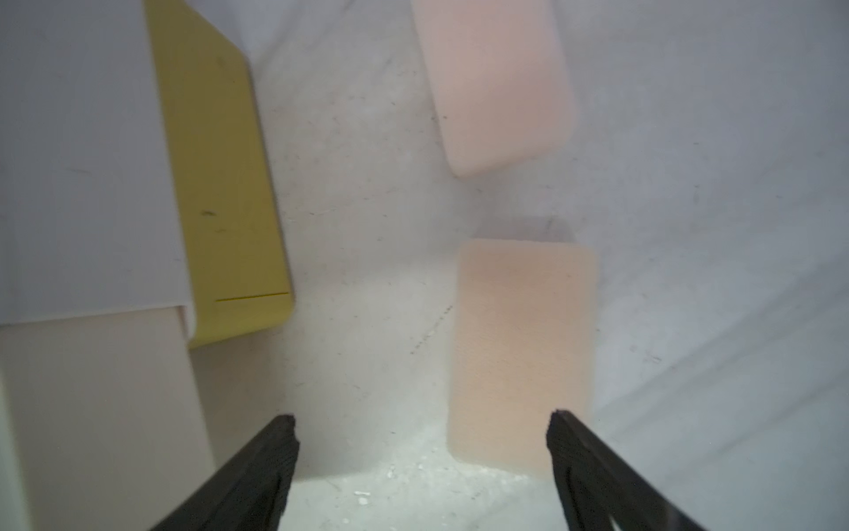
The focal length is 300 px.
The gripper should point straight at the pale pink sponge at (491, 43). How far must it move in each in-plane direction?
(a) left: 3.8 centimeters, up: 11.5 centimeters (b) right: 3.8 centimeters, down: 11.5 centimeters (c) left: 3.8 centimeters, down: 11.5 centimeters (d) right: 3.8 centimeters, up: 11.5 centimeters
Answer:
d
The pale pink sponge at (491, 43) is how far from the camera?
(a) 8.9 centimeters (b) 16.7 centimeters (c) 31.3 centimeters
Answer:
b
